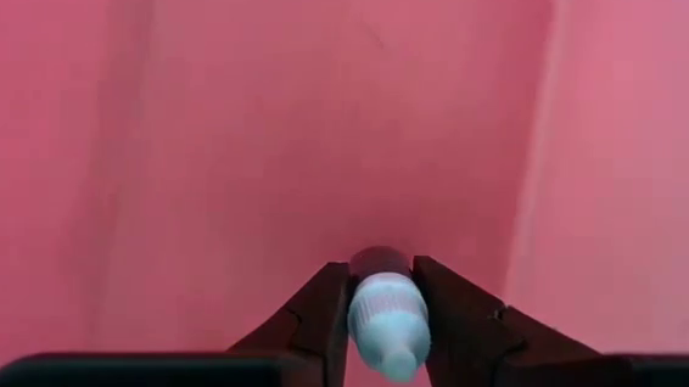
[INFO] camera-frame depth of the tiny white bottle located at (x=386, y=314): 7.5 cm
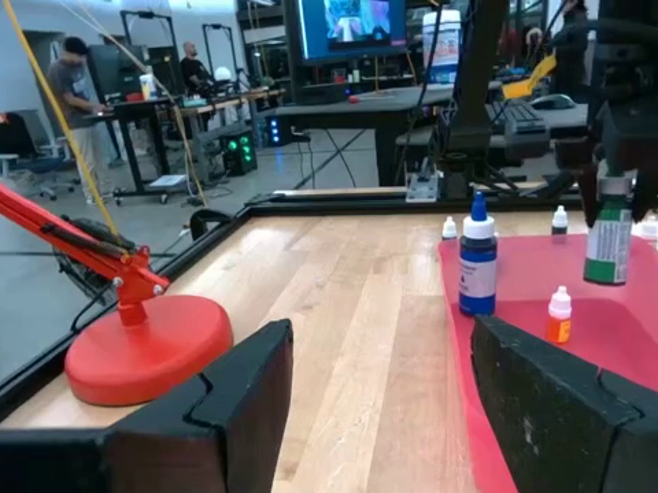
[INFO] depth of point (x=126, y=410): 35.6 cm
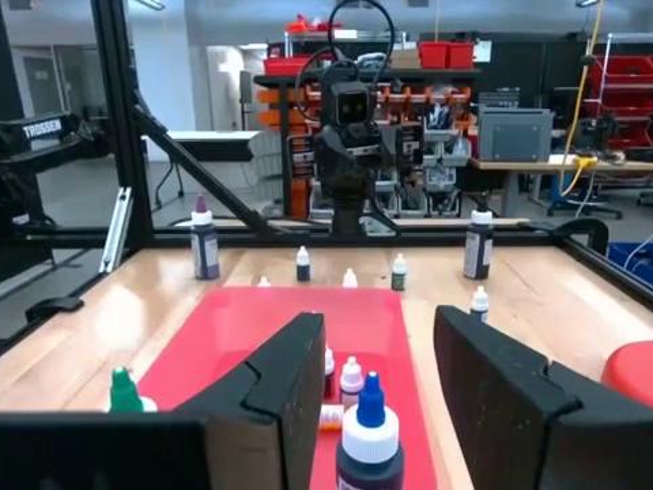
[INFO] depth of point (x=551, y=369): 7.1 cm
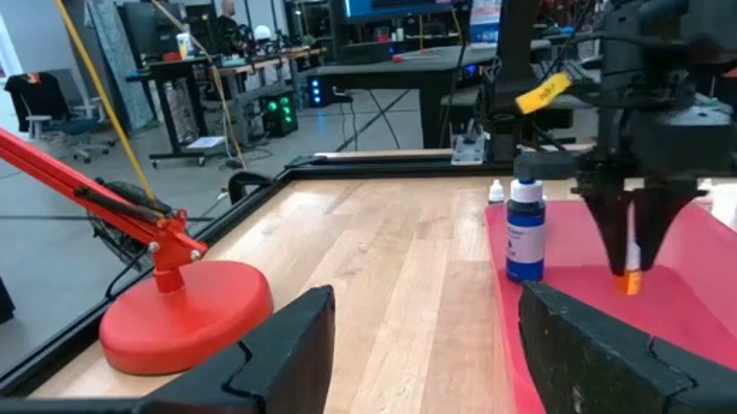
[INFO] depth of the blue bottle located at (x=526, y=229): 41.0 cm
